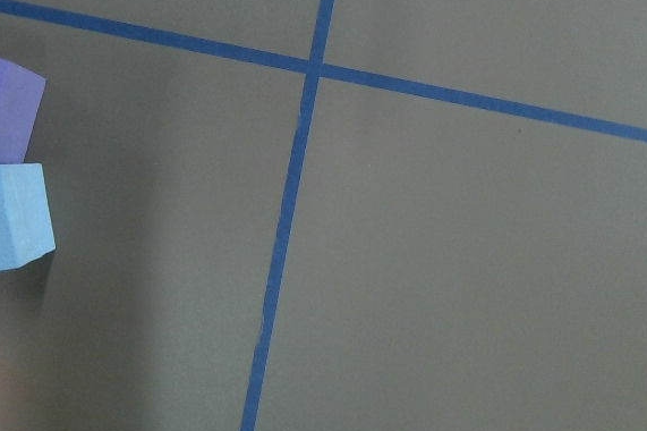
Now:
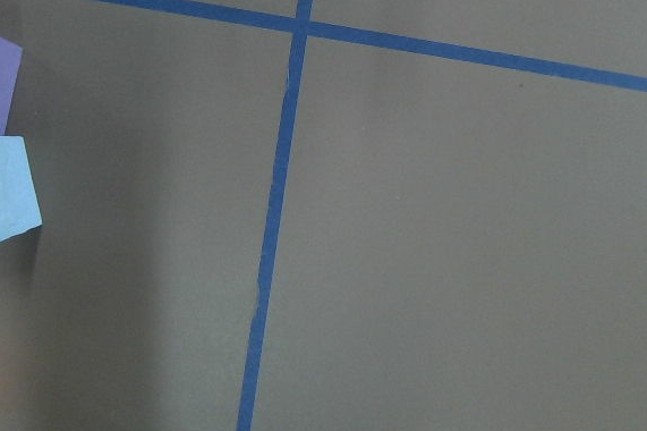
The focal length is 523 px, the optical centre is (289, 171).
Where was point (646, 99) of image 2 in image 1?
[636, 148]
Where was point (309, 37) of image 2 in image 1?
[321, 79]
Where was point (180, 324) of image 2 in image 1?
[186, 352]
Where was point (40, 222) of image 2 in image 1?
[54, 247]
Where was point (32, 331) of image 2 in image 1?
[40, 354]
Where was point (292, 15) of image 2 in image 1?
[306, 57]
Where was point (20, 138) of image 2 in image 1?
[39, 165]
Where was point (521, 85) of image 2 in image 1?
[520, 131]
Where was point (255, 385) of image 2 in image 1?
[256, 413]
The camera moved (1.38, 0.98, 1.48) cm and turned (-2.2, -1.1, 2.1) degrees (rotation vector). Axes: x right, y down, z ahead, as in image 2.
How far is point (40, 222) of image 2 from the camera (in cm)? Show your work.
In image 1: (54, 247)
Lens distortion: small
Without the rotation = (54, 247) rotated by (2.2, 1.1, -2.1) degrees = (70, 234)
Parallax in x = 70 − 40 = 30 px
Pixels from centre = 70 − 289 = -219 px
Depth = (focal length × move right − pixels from centre × move ahead) / parallax = (523 × 1.38 − (-219) × 1.48) / 30 = (721.74 − (-324.12)) / 30 = 1045.86 / 30 = 34.9 cm
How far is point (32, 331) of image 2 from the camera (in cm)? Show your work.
In image 1: (40, 354)
Lens distortion: small
Without the rotation = (40, 354) rotated by (2.2, 1.1, -2.1) degrees = (62, 339)
Parallax in x = 62 − 32 = 30 px
Pixels from centre = 62 − 289 = -227 px
Depth = (focal length × move right − pixels from centre × move ahead) / parallax = (523 × 1.38 − (-227) × 1.48) / 30 = (721.74 − (-335.96)) / 30 = 1057.7 / 30 = 35.3 cm
